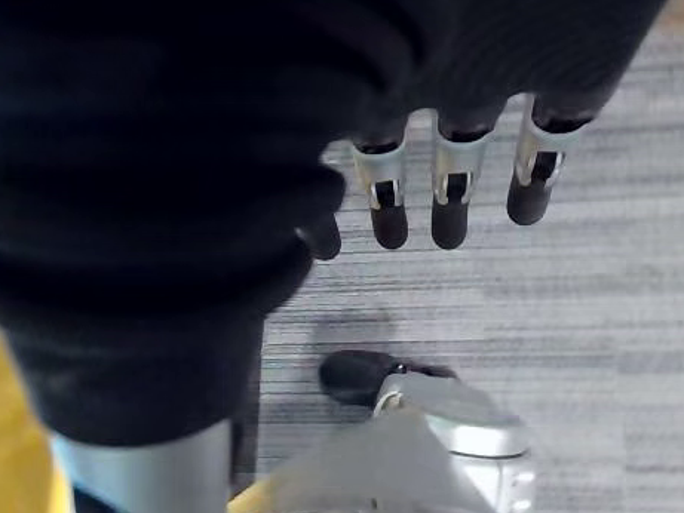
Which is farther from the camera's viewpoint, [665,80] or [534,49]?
[665,80]

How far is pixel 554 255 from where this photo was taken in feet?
2.057

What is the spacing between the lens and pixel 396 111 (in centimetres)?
10.3

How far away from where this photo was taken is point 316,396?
2.025 feet

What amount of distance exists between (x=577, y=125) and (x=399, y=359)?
500 mm

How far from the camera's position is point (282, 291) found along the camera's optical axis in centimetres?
6.4

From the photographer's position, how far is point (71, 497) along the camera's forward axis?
64mm

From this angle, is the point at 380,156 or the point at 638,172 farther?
the point at 638,172

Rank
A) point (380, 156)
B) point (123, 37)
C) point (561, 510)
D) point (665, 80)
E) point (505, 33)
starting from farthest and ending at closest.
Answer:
point (665, 80) → point (561, 510) → point (380, 156) → point (505, 33) → point (123, 37)

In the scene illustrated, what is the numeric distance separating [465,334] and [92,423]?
0.597 meters

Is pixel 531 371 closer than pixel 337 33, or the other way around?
pixel 337 33

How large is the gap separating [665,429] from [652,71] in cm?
48.5

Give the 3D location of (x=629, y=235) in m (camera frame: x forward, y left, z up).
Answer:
(0.621, -0.386, 0.028)

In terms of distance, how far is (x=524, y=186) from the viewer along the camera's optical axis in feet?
0.568

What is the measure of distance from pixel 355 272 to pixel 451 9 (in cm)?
58.5

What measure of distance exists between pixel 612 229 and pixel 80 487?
69.5 centimetres

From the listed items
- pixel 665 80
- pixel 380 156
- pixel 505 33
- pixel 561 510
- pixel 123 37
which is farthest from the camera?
pixel 665 80

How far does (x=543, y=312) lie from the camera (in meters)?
0.610

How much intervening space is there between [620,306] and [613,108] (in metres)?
0.275

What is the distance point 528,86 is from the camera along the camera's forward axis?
3.76 inches

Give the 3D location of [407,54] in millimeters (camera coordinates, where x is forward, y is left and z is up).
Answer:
(69, -9, 28)

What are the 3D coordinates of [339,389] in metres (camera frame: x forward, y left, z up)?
(0.599, 0.004, -0.175)

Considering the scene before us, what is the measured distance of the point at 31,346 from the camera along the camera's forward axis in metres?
0.052
